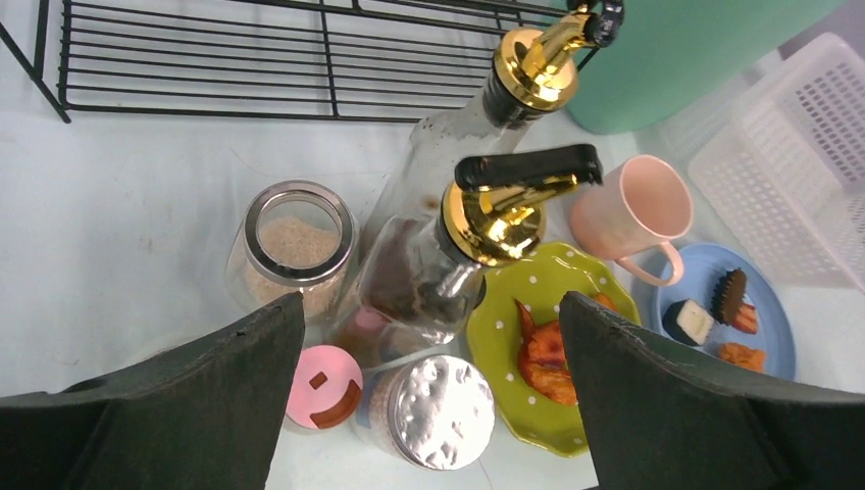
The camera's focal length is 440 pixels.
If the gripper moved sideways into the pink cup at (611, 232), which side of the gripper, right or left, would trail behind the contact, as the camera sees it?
Left.
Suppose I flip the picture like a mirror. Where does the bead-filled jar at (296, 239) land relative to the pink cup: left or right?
Right.
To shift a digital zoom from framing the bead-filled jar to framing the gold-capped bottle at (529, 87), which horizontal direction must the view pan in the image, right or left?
Right.
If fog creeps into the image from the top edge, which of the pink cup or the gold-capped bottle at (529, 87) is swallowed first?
The gold-capped bottle.
